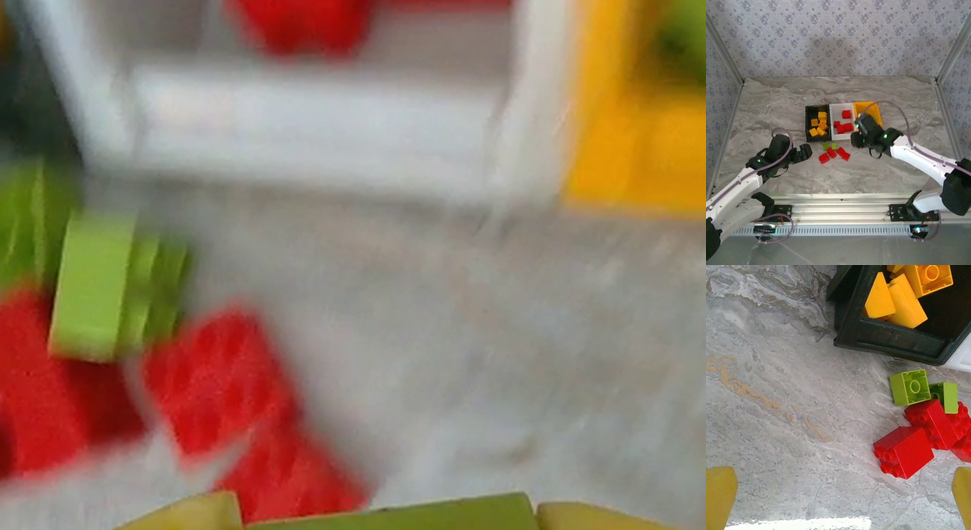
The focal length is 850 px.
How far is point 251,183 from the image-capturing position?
24.4 cm

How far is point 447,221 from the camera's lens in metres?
0.229

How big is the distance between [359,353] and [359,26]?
89 mm

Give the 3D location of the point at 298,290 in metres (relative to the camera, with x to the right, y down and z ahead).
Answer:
(-0.015, 0.007, 0.238)

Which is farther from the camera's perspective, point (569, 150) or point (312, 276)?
point (312, 276)

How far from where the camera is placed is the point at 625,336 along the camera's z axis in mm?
215

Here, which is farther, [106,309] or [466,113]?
[106,309]

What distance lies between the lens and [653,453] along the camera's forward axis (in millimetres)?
211

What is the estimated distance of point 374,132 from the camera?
0.194 metres

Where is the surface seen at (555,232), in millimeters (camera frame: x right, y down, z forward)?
(54, -9, 222)

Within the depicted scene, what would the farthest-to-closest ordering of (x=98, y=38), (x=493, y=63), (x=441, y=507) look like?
(x=493, y=63) > (x=98, y=38) > (x=441, y=507)

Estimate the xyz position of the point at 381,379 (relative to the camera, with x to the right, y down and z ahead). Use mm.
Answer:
(8, 31, 230)

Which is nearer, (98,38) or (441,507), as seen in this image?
(441,507)

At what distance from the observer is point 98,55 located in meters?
0.204

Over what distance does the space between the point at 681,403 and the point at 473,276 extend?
62 millimetres

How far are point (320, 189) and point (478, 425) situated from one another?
78mm

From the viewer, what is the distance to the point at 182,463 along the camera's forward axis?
0.241 meters

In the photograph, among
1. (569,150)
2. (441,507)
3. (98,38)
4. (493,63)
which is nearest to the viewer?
(441,507)

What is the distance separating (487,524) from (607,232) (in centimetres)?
14.8

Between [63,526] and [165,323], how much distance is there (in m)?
0.069

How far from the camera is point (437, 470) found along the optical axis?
0.734ft

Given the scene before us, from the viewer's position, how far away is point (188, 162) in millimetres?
214

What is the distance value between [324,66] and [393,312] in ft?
0.239
